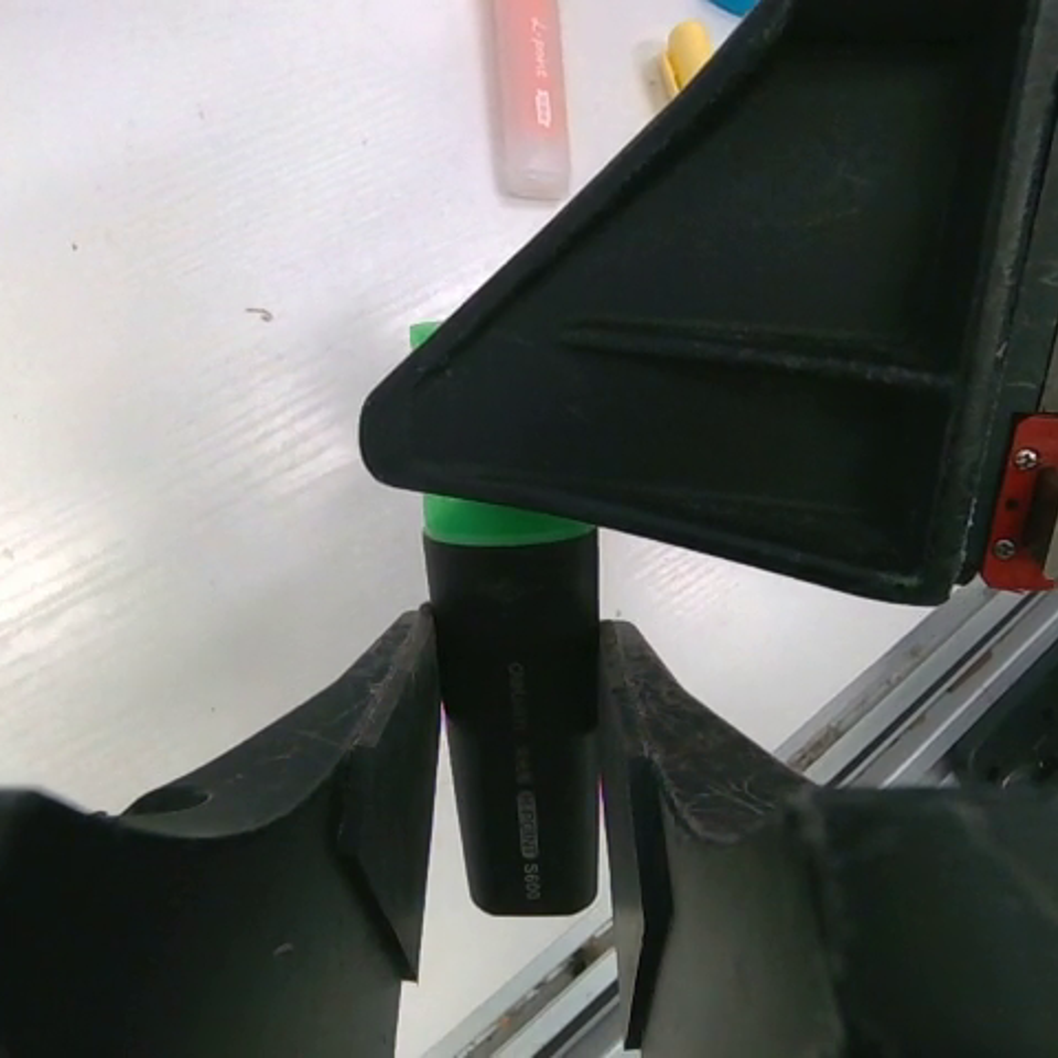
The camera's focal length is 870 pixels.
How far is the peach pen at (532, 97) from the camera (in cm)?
30.3
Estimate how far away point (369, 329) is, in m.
0.278
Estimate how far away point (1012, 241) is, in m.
0.082
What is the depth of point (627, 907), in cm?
8.8
